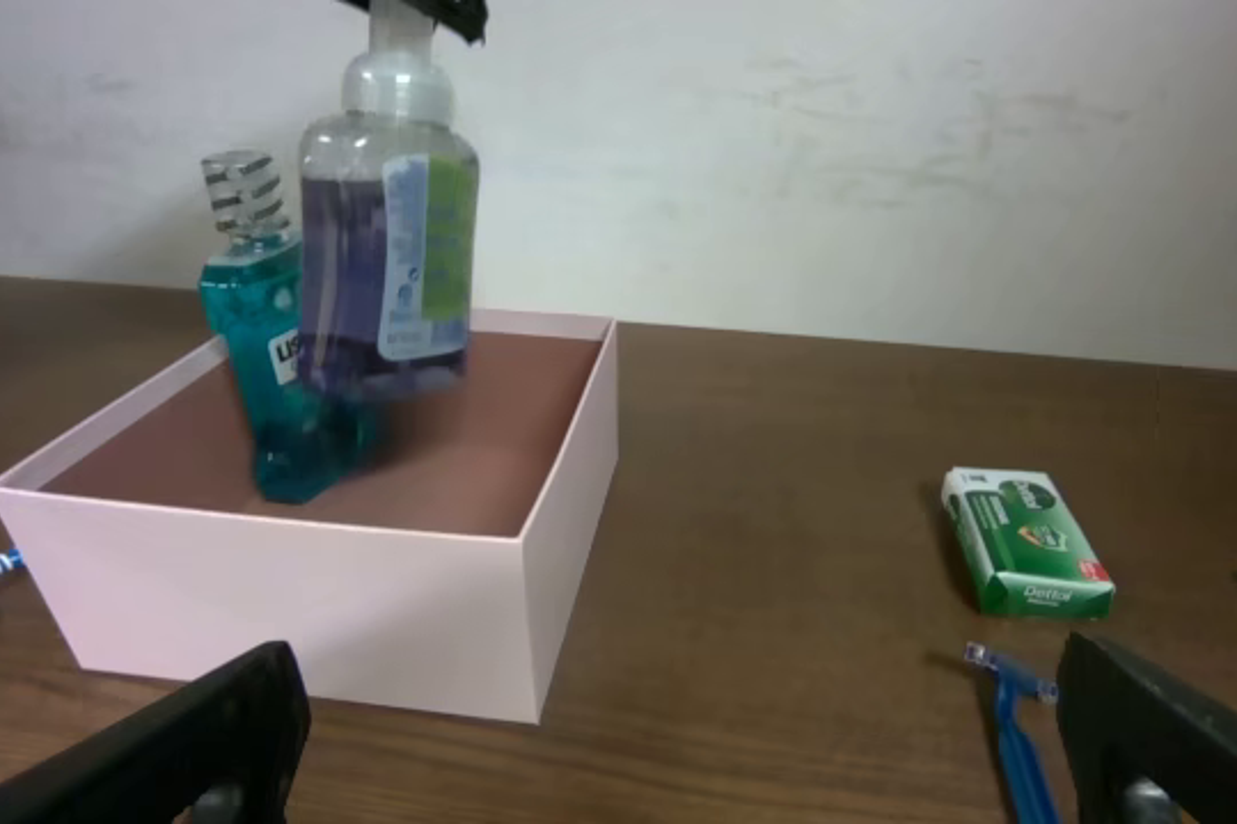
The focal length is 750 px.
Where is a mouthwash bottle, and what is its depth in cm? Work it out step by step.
Position in the image: (314, 436)
Edge pixels: (227, 151), (325, 485)
Apparent size = √((325 − 227)² + (485 − 151)²) = 348 px
True size ≈ 17.2 cm
Distance from the camera = focal length × true size ÷ apparent size = 750 × 17.2 ÷ 348 = 37.1 cm
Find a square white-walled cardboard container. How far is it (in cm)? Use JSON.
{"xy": [422, 616], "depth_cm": 25.9}
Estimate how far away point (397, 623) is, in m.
0.263
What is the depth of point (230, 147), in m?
0.613
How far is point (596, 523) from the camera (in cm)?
39.0
